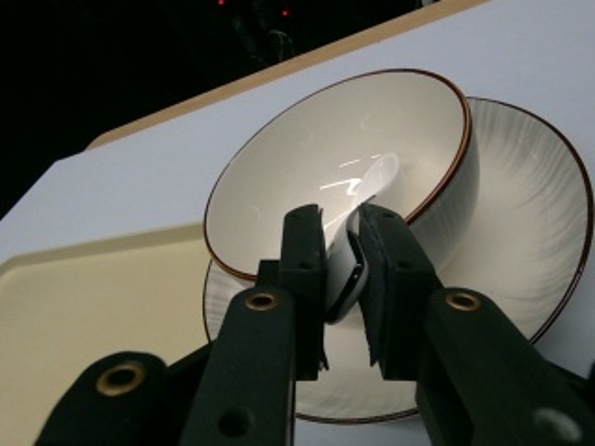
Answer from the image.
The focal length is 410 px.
Give me the depth of the bowl at (x=348, y=157).
1: 19.8 cm
2: 11.5 cm
1

Distance of the surface at (x=136, y=125) from the lens?
1: 100.5 cm
2: 65.4 cm
3: 42.6 cm
2

depth of the plate at (x=532, y=223)
1: 16.4 cm
2: 8.0 cm
3: 33.5 cm
1

Find the depth of the surface at (x=581, y=175).
1: 22.1 cm
2: 9.5 cm
3: 6.2 cm
4: 14.4 cm
4

Checking: how far is the surface at (x=162, y=101) from my camera right now?
1: 144.1 cm
2: 92.2 cm
1

